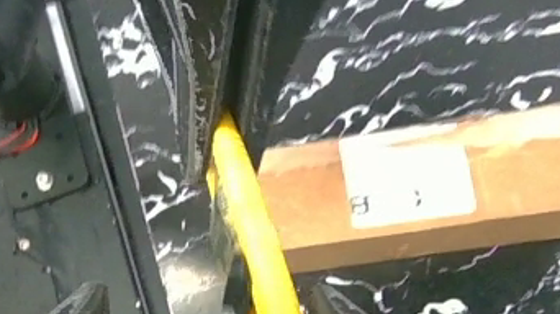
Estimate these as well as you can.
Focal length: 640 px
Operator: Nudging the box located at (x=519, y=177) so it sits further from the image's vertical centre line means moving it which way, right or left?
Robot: Right.
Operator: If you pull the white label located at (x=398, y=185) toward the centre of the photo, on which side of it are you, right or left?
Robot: Left.
